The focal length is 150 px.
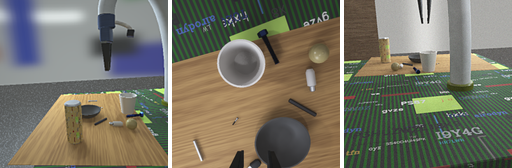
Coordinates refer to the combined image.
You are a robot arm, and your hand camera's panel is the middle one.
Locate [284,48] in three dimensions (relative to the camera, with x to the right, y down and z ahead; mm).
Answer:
(61, -76, 325)

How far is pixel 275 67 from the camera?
33.1cm

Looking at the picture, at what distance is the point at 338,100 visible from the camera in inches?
13.38

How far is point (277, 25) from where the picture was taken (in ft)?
1.044

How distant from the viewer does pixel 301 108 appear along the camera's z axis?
0.338 m

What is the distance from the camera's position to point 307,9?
1.024ft

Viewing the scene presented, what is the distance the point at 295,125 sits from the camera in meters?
0.338

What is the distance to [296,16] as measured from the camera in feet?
1.032

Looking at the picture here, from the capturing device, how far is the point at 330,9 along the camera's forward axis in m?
0.311

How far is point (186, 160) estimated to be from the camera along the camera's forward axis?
1.216ft

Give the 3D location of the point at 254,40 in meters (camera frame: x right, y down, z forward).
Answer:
(-0.003, -0.091, 0.324)

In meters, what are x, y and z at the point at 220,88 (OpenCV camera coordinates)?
(-0.078, 0.011, 0.341)
